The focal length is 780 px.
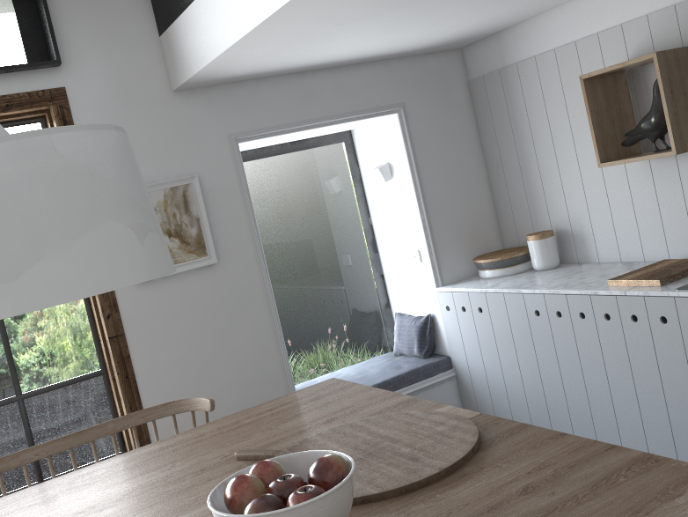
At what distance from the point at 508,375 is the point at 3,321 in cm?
263

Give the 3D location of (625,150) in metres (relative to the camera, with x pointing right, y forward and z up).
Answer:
(1.38, 3.83, 0.53)

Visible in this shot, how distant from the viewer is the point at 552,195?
4489mm

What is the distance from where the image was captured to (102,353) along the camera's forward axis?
12.8 feet

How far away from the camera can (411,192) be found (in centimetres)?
471

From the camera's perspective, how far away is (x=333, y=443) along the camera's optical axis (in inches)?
88.6

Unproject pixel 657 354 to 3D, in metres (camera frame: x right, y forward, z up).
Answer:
(1.35, 3.39, -0.41)

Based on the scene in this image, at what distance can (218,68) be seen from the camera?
3.62 m

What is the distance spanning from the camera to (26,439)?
147 inches

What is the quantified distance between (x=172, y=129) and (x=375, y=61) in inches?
51.8

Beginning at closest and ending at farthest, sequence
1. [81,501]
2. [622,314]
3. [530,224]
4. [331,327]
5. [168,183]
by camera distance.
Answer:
[81,501] → [622,314] → [168,183] → [530,224] → [331,327]

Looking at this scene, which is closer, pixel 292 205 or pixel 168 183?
pixel 168 183

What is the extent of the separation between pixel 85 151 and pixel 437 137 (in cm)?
363

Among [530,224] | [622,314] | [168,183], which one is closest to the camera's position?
[622,314]

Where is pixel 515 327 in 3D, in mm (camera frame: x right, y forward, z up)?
(909, 4168, -363)

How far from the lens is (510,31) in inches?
176

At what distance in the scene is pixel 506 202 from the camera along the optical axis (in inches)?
191

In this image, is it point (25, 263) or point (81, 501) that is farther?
point (81, 501)

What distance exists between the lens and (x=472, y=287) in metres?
4.45

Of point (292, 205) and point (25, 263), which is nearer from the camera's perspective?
point (25, 263)

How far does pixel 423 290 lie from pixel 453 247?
32cm

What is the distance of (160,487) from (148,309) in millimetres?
1731

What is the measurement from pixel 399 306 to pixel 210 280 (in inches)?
60.9
